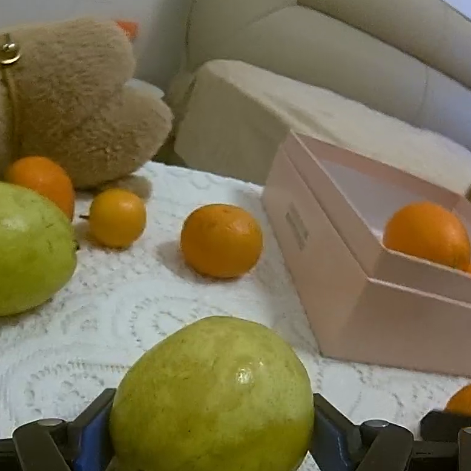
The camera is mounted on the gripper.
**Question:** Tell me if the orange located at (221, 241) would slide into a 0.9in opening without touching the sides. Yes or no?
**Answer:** No

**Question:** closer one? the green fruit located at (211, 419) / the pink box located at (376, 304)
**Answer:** The green fruit

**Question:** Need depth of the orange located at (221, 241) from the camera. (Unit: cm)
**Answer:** 24.8cm

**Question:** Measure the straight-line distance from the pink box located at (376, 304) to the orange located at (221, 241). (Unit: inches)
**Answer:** 3.6in

